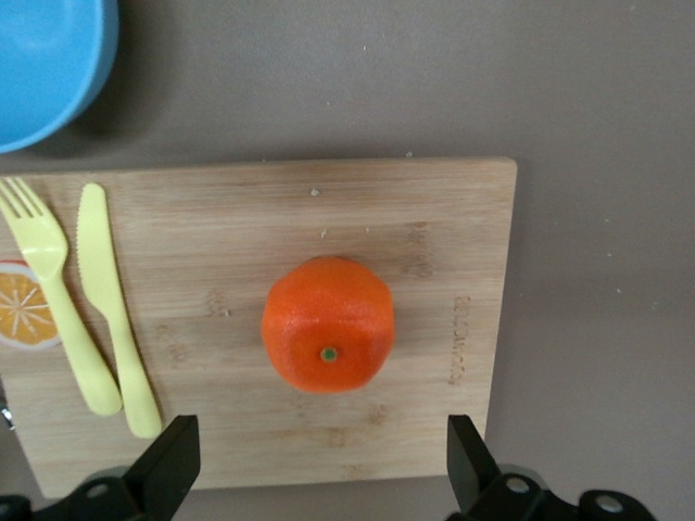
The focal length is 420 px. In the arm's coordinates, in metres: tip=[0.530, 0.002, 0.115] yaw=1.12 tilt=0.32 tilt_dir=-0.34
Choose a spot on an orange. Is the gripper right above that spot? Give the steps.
Orange: at (327, 326)
Where the gripper would land: (326, 352)
Gap right in the picture ~ 0.002 m
Gap up in the picture ~ 0.013 m
Picture right, in the arm's axes = (cos(yaw), sin(yaw)) = (cos(1.12), sin(1.12)) = (0.436, 0.900)
Picture up, in the arm's axes = (-sin(yaw), cos(yaw)) = (-0.900, 0.436)
Move = gap right * picture right + gap up * picture up = 0.002 * (0.436, 0.900) + 0.013 * (-0.900, 0.436) = (-0.011, 0.007) m
Target = tip + move = (0.530, 0.002) + (-0.011, 0.007) = (0.519, 0.009) m
Distance to move = sqrt((-0.011)**2 + 0.007**2) = 0.013 m
Lined up (within 0.02 m)? 0.013 < 0.02, so yes
